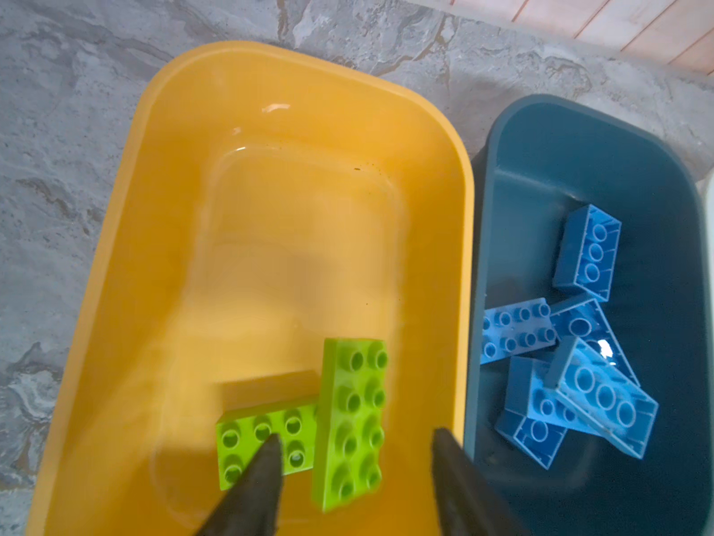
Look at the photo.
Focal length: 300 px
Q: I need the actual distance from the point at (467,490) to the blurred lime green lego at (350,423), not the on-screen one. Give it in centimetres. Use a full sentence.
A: The distance separating the point at (467,490) and the blurred lime green lego at (350,423) is roughly 8.5 centimetres.
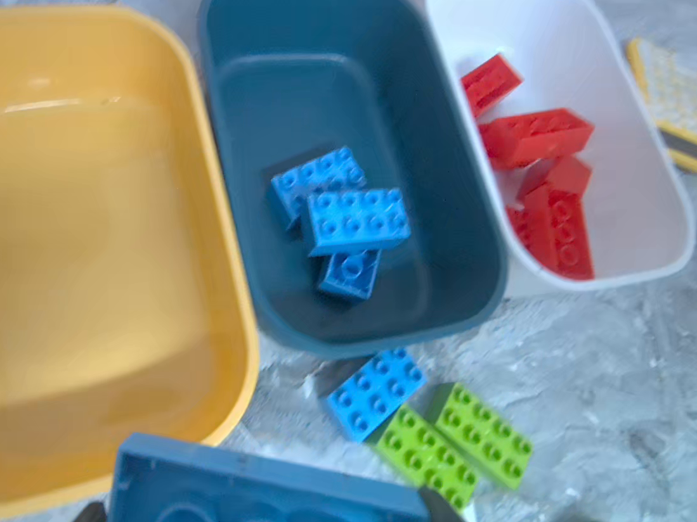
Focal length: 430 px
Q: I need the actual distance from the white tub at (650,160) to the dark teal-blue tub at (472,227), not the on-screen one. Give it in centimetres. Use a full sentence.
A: The distance separating the white tub at (650,160) and the dark teal-blue tub at (472,227) is roughly 16.7 centimetres.
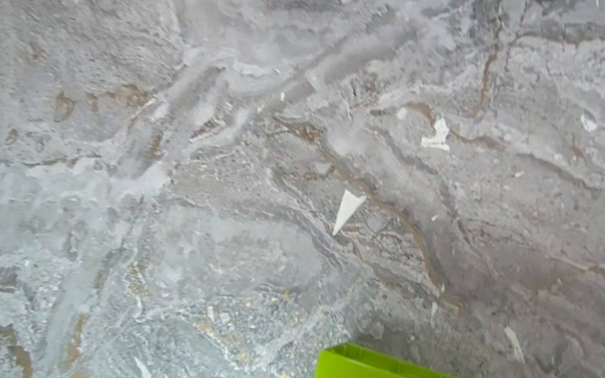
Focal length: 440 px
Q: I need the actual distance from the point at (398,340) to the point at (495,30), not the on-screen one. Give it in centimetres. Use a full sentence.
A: The distance separating the point at (398,340) and the point at (495,30) is roughly 13.1 centimetres.
